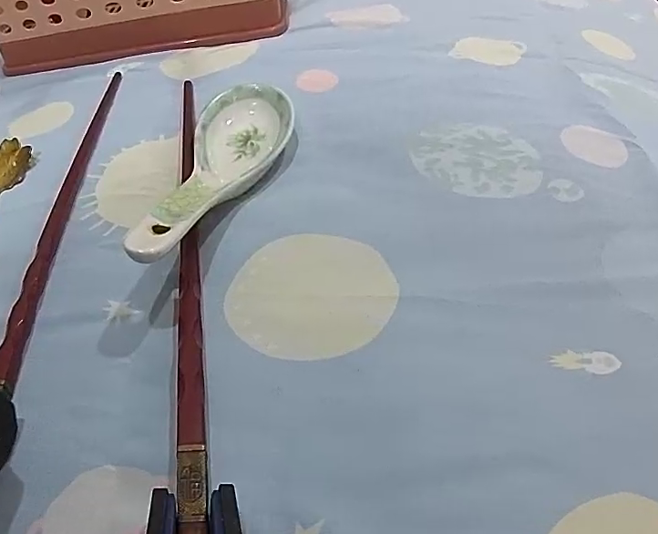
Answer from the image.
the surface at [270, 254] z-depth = 18.1 cm
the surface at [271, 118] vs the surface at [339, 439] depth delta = 9.2 cm
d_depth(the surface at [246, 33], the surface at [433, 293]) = 14.2 cm
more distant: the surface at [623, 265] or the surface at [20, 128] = The surface at [20, 128]
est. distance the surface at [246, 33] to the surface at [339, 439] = 25.4 cm
